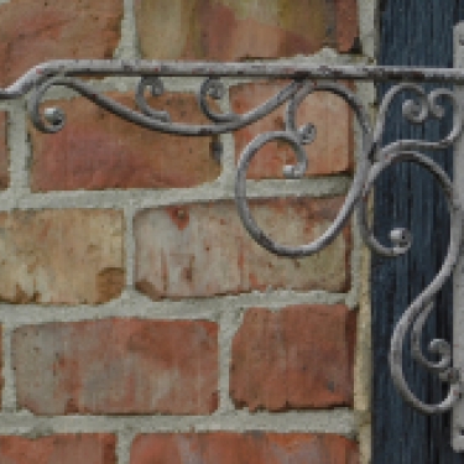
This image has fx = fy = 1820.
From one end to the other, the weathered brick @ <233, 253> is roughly 0.24 metres.
